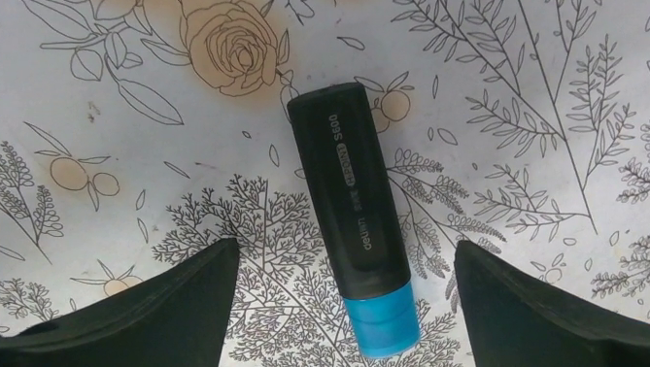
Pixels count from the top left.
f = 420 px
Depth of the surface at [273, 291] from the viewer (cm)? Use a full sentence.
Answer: In this image, the depth of the surface at [273, 291] is roughly 16.4 cm.
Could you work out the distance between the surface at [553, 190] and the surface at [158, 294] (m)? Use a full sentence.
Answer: The straight-line distance between the surface at [553, 190] and the surface at [158, 294] is 0.139 m.
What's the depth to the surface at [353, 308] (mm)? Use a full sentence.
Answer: From the lens, the surface at [353, 308] is about 152 mm away.
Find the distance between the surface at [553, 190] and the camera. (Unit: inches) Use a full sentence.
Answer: The camera sees the surface at [553, 190] at a depth of 6.1 in.
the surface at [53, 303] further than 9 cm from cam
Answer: yes
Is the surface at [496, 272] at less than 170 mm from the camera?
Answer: yes
